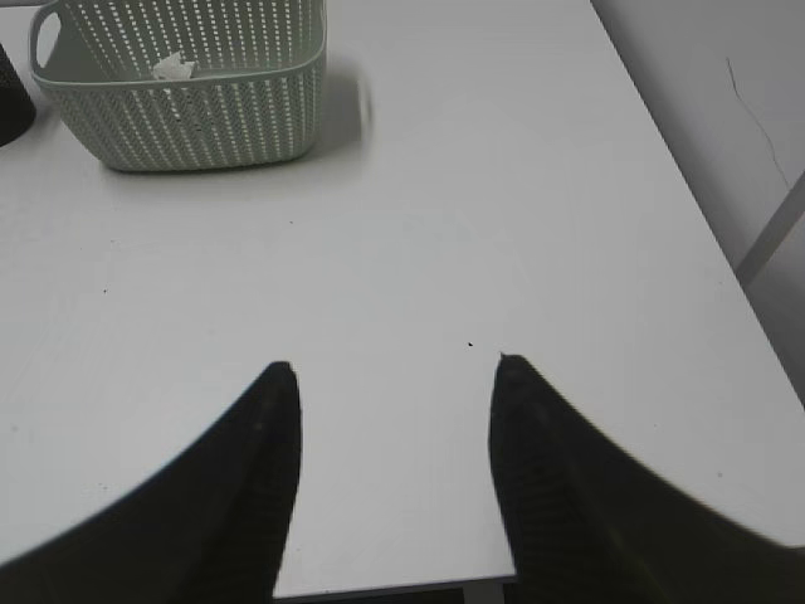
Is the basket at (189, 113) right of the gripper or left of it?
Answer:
Left for the basket.
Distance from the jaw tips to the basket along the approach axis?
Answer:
Approx. 342 millimeters.
